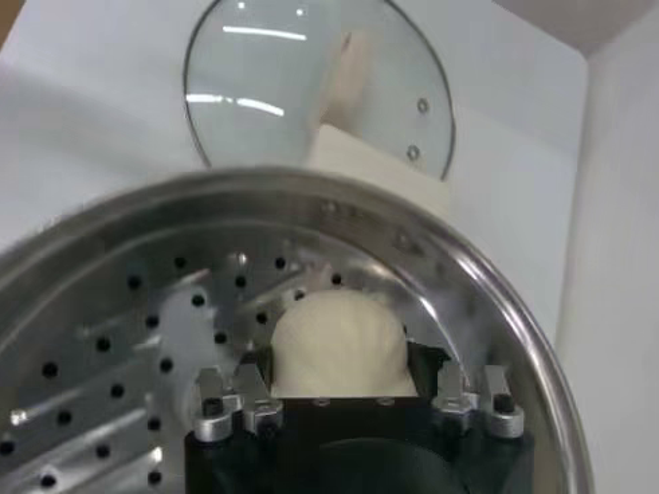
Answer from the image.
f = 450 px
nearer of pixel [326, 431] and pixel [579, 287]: Pixel [326, 431]
